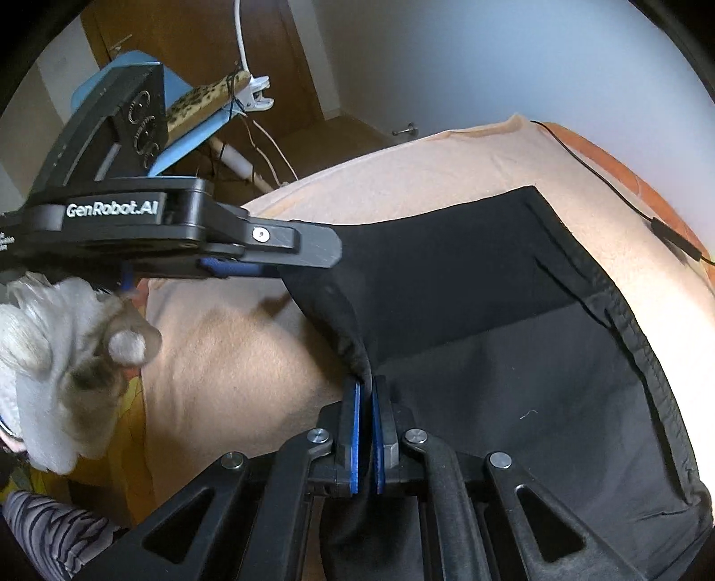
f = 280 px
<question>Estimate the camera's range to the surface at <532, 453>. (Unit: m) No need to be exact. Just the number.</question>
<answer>0.10</answer>
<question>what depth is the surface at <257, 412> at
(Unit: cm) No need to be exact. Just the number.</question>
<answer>14</answer>
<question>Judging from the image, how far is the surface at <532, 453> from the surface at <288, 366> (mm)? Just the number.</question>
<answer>139</answer>
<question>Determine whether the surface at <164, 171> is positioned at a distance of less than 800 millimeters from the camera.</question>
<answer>Yes</answer>
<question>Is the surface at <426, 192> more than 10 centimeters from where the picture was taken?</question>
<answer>Yes</answer>
